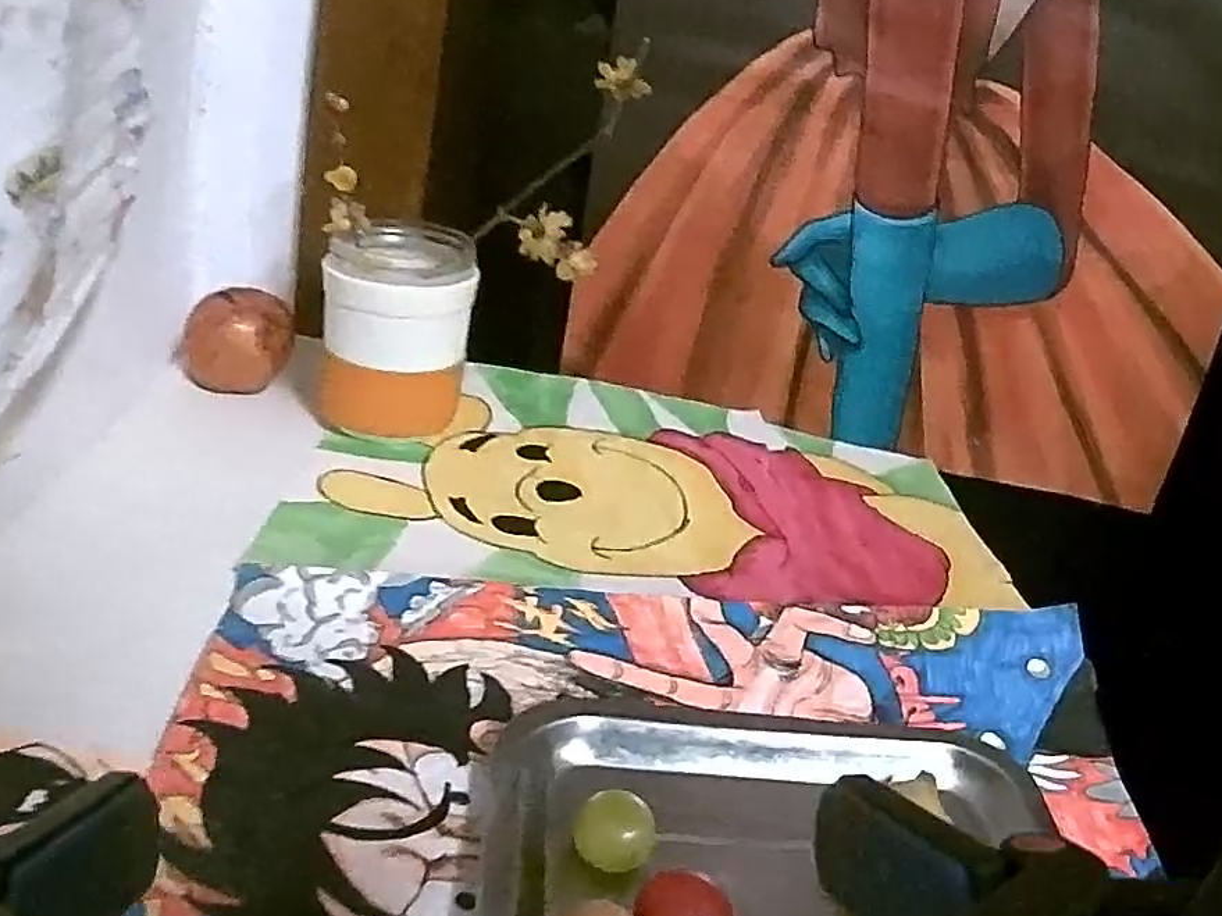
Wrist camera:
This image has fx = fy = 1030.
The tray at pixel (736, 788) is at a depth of 36 centimetres.
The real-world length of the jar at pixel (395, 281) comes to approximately 12 centimetres.
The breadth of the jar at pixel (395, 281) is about 8 centimetres.
